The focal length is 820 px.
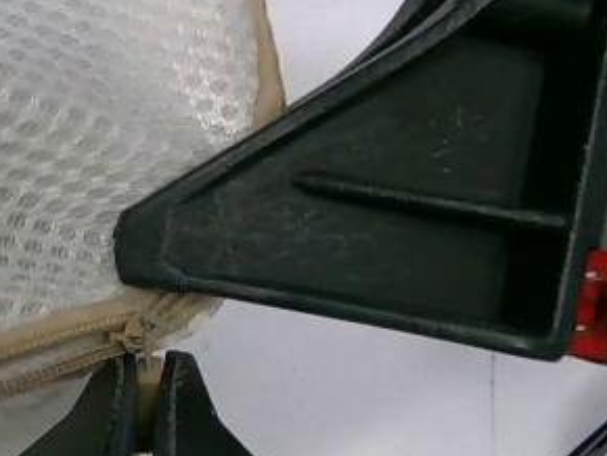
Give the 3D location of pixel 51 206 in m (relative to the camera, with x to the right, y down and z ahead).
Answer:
(-0.043, -0.004, 0.136)

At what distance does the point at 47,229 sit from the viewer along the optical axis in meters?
0.135

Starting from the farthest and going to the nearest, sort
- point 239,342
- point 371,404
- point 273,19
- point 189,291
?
point 273,19
point 371,404
point 239,342
point 189,291

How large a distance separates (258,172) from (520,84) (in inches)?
2.01

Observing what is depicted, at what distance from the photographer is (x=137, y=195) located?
14.7cm

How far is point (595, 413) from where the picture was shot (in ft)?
1.633

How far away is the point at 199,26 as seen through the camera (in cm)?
17.4

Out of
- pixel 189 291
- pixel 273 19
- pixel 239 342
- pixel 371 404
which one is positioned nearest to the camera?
pixel 189 291

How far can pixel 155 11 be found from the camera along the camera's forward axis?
0.166 metres

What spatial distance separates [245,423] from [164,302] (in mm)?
207

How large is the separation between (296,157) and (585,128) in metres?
0.050

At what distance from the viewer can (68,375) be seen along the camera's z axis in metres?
0.134

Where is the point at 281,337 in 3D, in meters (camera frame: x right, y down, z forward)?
(-0.010, 0.049, 0.368)

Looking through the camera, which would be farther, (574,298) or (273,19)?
(273,19)

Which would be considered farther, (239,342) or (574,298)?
(239,342)

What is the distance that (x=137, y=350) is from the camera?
137mm

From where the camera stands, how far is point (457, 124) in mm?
155

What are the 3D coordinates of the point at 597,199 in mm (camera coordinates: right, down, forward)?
(50, -5, 151)

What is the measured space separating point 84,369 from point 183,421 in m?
0.039

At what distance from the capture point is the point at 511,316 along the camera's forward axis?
155mm

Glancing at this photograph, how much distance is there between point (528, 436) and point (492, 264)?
1.063 feet

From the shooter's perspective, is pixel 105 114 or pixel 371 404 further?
pixel 371 404
